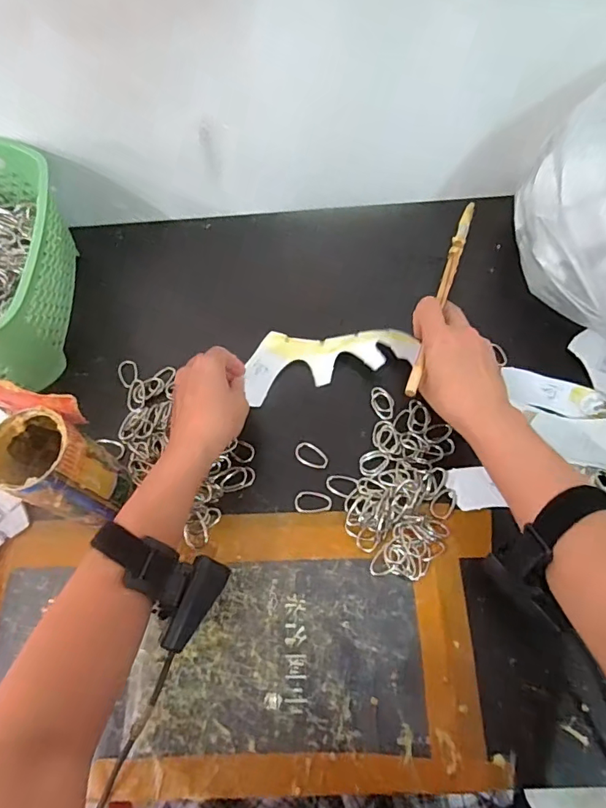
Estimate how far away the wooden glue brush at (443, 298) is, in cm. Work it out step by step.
Edge pixels: (470, 202), (409, 397)
Physical size across the view: about 20.5 cm
Size in the image = sqrt((470 - 409)^2 + (397 - 202)^2) = 204 px
Focal length: about 490 px
Depth = focal length * physical size / size in the image = 490 * 20.5 / 204 = 49.2 cm
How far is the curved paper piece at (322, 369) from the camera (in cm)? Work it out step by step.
Edge pixels: (244, 388), (416, 340)
Physical size across the view: about 18.7 cm
Size in the image = sqrt((416 - 244)^2 + (388 - 340)^2) = 179 px
Depth = focal length * physical size / size in the image = 490 * 18.7 / 179 = 51.2 cm
